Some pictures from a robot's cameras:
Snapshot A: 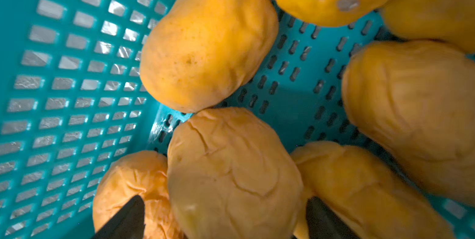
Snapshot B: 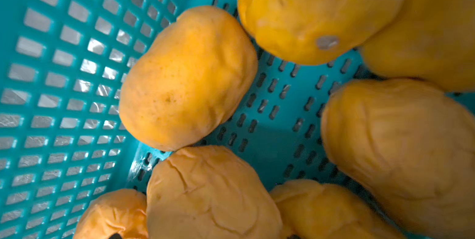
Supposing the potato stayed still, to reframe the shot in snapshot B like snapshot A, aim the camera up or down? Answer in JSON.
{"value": "down"}
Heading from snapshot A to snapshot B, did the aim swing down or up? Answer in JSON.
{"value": "up"}
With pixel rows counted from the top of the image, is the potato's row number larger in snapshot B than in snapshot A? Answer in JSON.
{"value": "yes"}
